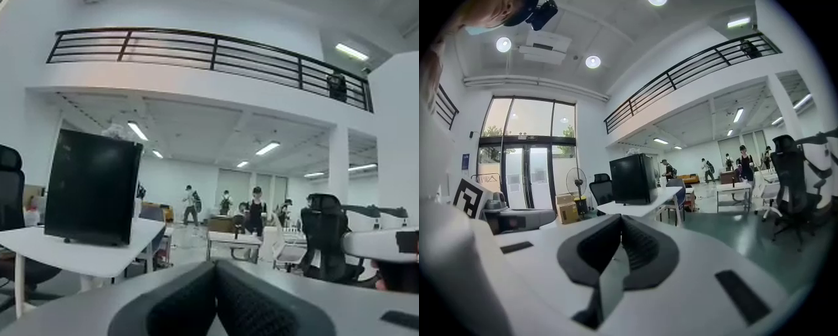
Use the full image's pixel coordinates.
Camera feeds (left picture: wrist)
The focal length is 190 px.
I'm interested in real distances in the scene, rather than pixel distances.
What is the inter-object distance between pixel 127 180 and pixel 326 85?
371.0cm

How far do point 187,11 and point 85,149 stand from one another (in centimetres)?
367.3

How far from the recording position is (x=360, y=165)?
4.61 meters

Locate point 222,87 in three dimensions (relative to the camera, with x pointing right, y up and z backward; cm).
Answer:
(19.3, 116.7, -258.8)

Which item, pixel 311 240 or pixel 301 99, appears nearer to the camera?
pixel 311 240

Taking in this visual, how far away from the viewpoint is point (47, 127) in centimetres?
316.4

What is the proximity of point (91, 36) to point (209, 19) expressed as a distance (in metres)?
2.22

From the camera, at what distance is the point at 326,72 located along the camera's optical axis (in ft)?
9.68

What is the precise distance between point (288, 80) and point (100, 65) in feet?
10.19

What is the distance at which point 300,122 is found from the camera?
338.0cm

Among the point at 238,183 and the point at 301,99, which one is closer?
the point at 301,99

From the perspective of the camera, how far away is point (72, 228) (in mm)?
690

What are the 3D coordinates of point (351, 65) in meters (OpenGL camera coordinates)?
(4.170, 3.082, -4.321)

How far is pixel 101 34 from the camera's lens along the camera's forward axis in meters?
2.74

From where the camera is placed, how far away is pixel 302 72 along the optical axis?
2900mm

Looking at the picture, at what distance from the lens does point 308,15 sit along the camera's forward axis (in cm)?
303.0

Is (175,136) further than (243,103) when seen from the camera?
Yes
